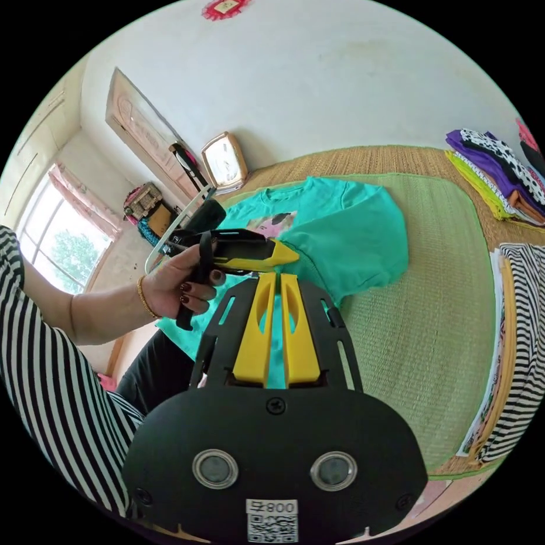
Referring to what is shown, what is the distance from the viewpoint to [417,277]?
0.234m

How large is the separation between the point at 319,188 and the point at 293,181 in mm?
204

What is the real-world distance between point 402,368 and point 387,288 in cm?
14.5

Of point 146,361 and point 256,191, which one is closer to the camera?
point 146,361

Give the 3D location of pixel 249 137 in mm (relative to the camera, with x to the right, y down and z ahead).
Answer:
(-144, -833, 814)

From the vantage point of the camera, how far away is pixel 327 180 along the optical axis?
0.537 meters

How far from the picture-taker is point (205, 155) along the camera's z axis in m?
1.010

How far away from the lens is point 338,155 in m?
0.649

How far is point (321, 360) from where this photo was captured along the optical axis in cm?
6.2

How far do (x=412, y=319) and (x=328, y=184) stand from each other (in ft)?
1.686

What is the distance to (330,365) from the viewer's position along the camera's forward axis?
0.060 metres

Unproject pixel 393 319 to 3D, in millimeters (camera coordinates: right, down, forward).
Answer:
(203, 76, 225)

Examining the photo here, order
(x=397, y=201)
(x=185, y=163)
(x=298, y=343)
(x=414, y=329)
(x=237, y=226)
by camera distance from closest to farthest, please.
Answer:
(x=298, y=343)
(x=414, y=329)
(x=397, y=201)
(x=237, y=226)
(x=185, y=163)

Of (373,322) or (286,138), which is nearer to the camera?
(373,322)

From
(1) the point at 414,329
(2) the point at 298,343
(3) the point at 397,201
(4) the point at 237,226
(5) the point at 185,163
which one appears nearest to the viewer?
(2) the point at 298,343

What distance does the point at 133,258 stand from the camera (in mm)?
2298

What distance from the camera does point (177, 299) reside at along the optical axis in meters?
0.187

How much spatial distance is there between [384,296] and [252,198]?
715 mm

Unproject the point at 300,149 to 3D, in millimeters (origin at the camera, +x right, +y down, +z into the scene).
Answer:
(154, -691, 773)

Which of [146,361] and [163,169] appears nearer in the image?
[146,361]

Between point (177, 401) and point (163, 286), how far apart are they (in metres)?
0.169

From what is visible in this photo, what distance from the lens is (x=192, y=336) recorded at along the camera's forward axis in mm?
398

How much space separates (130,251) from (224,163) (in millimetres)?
2494
